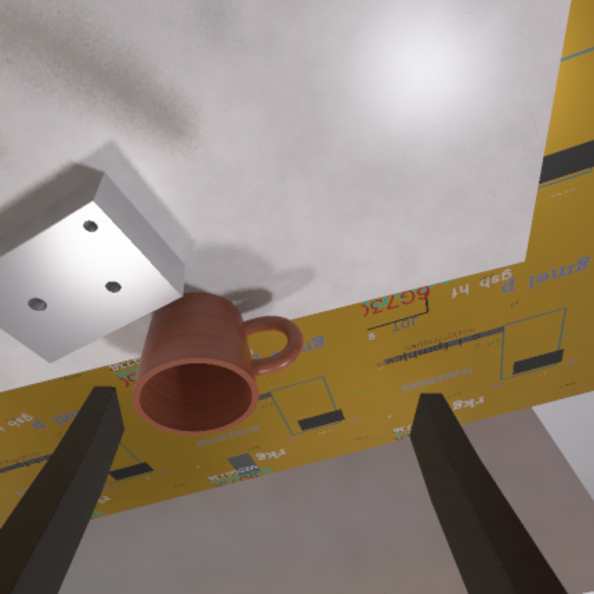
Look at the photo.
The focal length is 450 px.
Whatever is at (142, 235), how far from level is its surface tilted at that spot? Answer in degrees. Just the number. 90
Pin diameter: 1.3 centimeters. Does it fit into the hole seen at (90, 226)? No.
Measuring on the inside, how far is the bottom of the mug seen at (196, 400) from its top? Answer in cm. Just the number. 5.7
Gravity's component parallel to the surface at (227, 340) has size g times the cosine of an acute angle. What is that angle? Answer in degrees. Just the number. 4
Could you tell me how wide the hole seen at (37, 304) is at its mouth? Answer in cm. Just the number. 1.0
